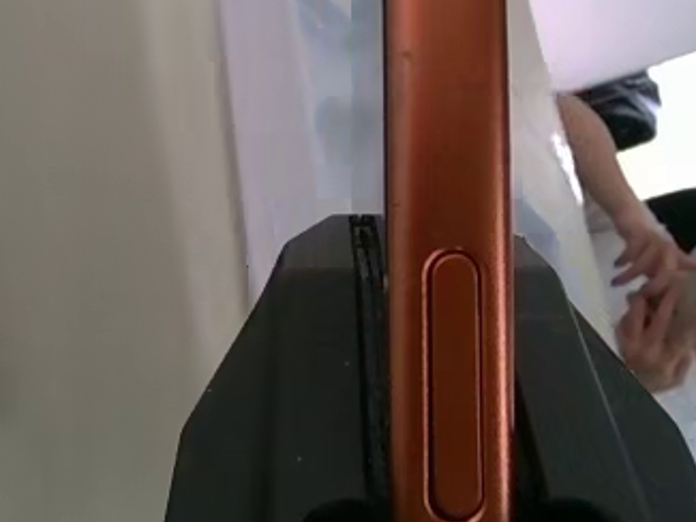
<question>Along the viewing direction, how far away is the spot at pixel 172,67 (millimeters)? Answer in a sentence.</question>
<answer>The distance between the lens and the spot at pixel 172,67 is 187 millimeters.</answer>
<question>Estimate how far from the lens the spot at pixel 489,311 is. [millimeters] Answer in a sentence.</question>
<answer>The estimated depth of the spot at pixel 489,311 from the camera is 61 millimeters.</answer>
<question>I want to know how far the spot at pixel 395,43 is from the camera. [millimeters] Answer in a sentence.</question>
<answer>Looking through the camera, the spot at pixel 395,43 is about 62 millimeters away.</answer>
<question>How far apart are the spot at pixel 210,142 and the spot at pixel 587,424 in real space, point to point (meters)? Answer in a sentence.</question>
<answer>Measured point to point, the spot at pixel 210,142 and the spot at pixel 587,424 are 0.143 meters apart.</answer>
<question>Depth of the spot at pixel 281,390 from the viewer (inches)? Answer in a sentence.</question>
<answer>From the lens, the spot at pixel 281,390 is about 2.7 inches away.</answer>
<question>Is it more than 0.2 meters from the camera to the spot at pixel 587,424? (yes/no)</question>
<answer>No</answer>
